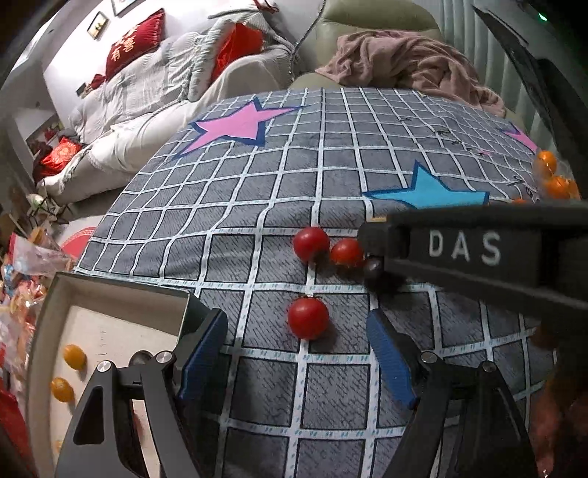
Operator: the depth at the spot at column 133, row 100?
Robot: 110.7 cm
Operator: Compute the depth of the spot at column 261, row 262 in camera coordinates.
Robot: 15.4 cm
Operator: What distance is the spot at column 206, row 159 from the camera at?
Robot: 25.9 cm
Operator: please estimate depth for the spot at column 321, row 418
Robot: 9.3 cm
